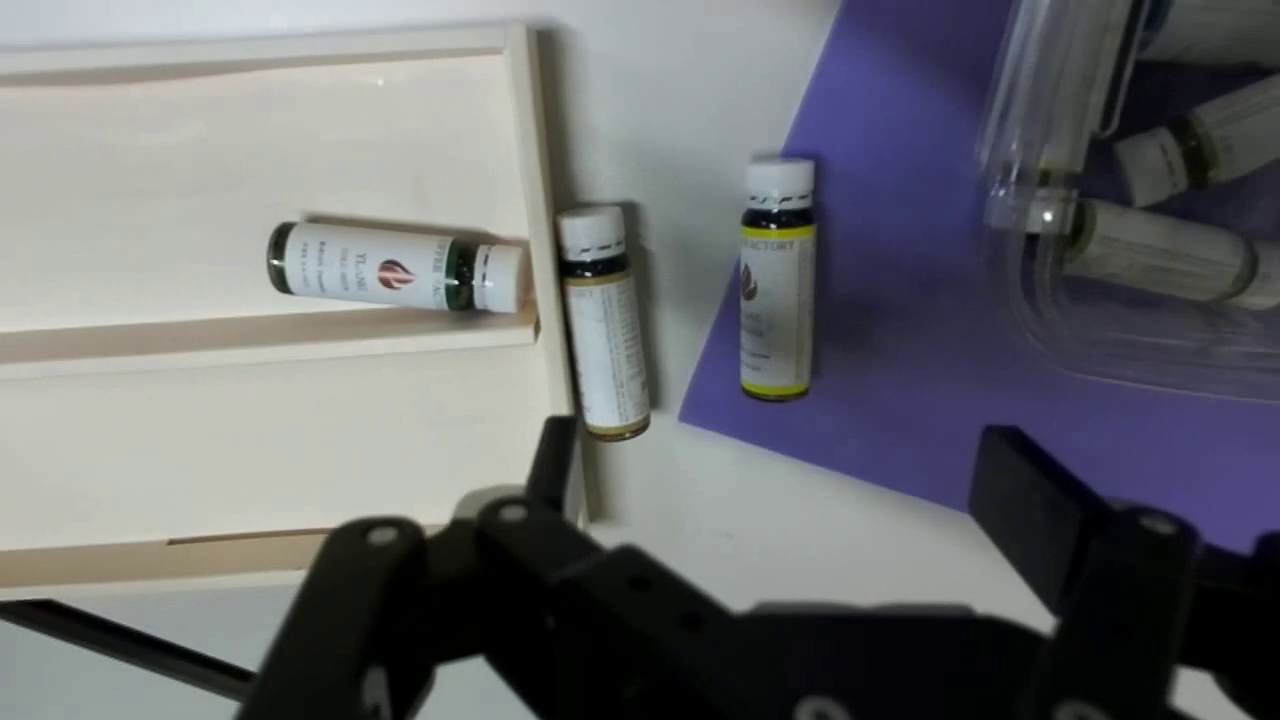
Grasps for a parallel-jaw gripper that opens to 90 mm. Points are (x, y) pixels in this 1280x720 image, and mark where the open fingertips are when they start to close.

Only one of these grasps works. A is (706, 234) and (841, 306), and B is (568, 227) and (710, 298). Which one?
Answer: A

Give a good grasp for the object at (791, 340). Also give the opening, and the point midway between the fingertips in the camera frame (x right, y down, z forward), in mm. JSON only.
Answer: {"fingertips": [[708, 287], [839, 282]], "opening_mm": 45, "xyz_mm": [44, -27, 251]}

